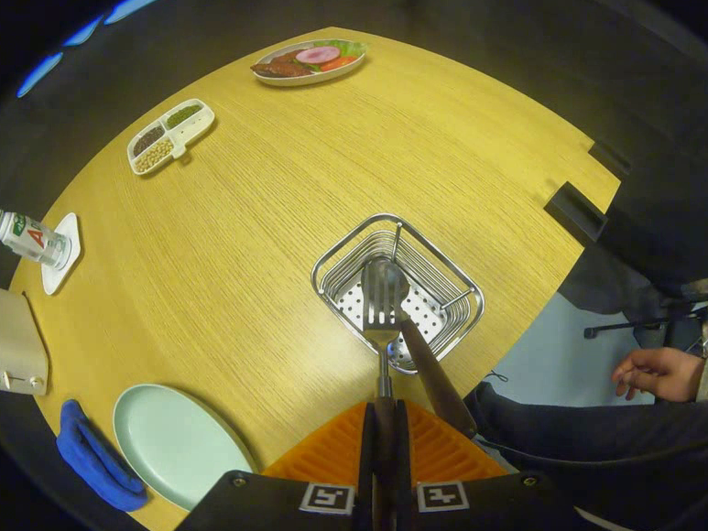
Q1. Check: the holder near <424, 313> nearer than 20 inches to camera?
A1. Yes.

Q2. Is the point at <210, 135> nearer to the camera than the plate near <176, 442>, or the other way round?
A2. The plate near <176, 442>.

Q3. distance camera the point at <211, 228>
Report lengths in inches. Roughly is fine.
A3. 12 inches.

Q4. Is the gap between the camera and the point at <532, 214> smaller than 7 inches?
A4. No.

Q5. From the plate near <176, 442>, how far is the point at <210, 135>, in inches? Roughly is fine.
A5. 19 inches.

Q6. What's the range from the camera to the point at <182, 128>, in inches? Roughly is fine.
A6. 15 inches.

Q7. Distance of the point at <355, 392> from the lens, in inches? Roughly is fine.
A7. 9 inches.

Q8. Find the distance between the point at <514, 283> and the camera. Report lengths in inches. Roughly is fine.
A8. 10 inches.

